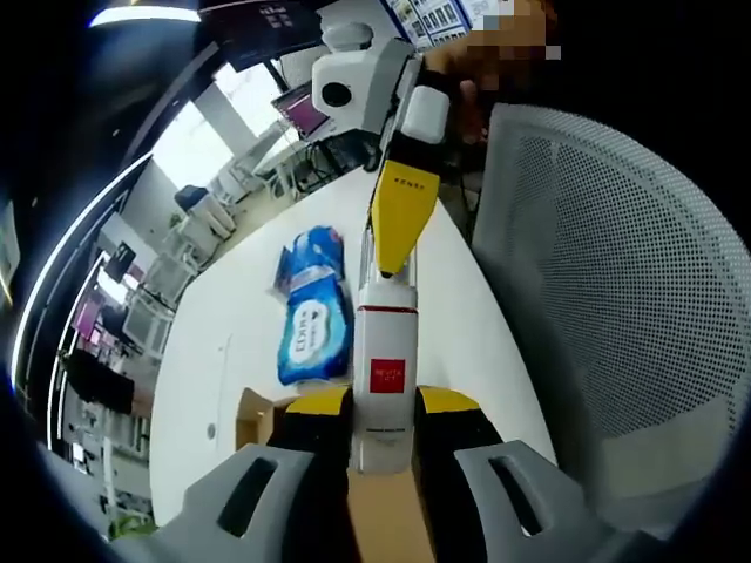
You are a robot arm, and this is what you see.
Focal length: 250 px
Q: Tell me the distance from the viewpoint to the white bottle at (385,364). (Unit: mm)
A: 106 millimetres
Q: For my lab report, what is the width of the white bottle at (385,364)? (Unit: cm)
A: 2.8 centimetres
